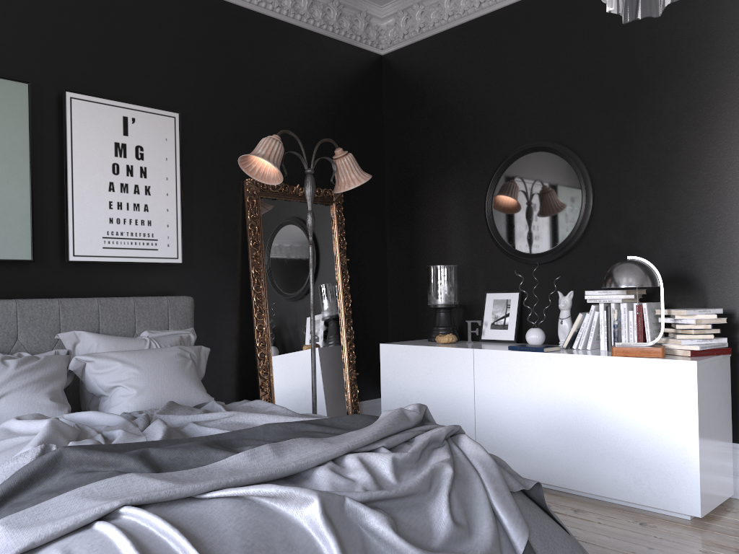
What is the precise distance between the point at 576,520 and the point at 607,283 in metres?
1.36

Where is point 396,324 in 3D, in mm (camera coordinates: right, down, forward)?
(250, 319, 5912)

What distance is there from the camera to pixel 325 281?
5.33m

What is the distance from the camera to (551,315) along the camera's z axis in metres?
4.78

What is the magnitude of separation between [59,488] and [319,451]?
33.8 inches

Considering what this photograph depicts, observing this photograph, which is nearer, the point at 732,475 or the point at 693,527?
the point at 693,527

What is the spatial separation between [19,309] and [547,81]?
12.7 ft

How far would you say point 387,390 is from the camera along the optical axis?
5.09 m

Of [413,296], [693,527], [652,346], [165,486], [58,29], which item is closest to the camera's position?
[165,486]

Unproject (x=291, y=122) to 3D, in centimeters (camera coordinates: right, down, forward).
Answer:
(-64, -137, 524)

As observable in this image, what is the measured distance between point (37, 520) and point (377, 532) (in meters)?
0.97

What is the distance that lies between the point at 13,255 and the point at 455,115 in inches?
138

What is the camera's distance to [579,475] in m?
3.92

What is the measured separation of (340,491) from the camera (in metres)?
2.05

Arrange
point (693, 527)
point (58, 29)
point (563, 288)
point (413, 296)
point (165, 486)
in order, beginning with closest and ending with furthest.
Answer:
point (165, 486) < point (693, 527) < point (58, 29) < point (563, 288) < point (413, 296)

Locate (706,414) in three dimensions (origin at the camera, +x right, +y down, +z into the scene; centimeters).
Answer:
(185, 69, 352)

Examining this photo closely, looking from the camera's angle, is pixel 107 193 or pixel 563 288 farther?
pixel 563 288

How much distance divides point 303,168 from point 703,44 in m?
3.00

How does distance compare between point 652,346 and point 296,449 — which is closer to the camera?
point 296,449

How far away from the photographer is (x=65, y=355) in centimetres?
357

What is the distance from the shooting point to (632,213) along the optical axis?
170 inches

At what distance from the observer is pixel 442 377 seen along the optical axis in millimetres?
4688

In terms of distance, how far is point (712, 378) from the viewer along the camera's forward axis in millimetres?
3594
